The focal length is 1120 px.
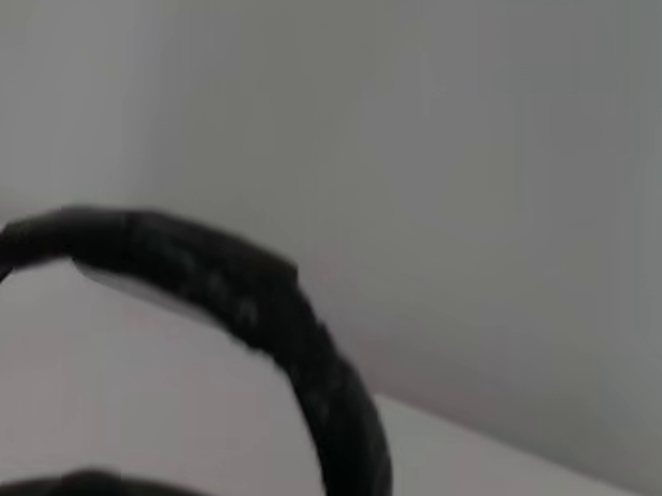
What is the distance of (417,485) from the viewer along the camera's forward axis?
0.469 metres

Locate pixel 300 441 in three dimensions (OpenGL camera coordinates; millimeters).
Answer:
(-13, -81, -480)

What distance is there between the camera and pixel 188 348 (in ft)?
1.823

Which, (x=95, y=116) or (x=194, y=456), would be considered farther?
(x=95, y=116)

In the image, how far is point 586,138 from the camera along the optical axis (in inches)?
19.50

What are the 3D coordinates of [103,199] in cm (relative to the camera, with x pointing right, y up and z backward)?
(-13.7, 2.9, -66.8)

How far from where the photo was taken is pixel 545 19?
49.4 cm

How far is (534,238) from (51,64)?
32.1 centimetres

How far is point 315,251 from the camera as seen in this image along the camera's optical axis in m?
0.588

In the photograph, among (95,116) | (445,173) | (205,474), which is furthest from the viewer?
(95,116)

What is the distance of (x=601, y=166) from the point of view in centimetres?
49.5

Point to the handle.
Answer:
(203,268)

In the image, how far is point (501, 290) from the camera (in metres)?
0.533

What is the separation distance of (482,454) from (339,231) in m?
0.137

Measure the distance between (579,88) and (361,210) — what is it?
0.128m

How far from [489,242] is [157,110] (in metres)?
0.212

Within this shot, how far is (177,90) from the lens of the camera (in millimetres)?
619

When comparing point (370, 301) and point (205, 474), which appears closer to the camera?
point (205, 474)
